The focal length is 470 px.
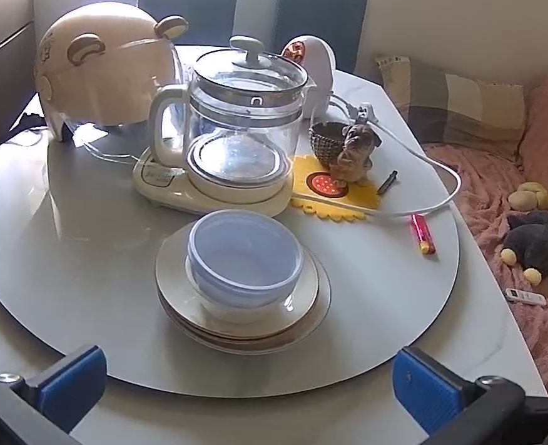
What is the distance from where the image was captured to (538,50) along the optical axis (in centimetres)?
183.6

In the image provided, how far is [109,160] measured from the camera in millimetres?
743

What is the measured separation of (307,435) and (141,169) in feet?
1.437

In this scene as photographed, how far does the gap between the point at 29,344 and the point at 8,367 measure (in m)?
0.038

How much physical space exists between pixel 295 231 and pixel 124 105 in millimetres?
317

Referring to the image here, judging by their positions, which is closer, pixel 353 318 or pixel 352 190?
pixel 353 318

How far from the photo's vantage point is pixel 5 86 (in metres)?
1.525

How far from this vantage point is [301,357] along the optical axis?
0.515 meters

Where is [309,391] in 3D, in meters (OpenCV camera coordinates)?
(0.040, 0.185, 0.500)

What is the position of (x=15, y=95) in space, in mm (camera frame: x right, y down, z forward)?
(-998, -508, 1615)

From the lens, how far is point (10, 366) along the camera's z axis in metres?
0.454

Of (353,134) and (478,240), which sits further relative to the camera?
(478,240)

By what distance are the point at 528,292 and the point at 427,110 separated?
880mm

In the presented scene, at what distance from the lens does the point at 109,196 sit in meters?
0.677

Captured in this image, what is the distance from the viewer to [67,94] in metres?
0.661

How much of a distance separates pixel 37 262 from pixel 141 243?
0.461ft

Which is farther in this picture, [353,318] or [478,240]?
[478,240]

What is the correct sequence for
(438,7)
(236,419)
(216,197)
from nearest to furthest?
(236,419) < (216,197) < (438,7)

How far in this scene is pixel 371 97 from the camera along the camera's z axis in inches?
45.36

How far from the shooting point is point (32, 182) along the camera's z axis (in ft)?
2.201

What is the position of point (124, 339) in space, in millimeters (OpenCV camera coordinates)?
(-164, 127, 494)

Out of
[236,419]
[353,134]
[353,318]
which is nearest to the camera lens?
[236,419]

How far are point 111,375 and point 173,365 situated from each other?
6.8 centimetres
